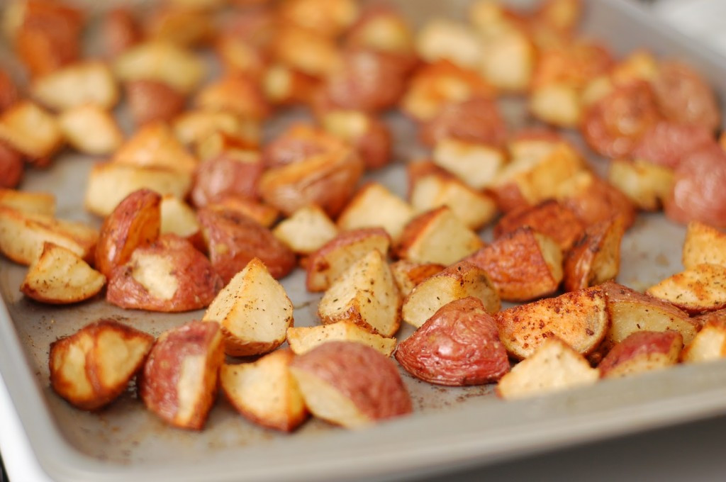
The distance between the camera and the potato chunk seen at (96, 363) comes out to 39cm.
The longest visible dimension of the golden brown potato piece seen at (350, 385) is 4cm.
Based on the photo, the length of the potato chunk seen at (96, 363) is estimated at 3cm.
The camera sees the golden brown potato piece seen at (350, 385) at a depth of 37cm.
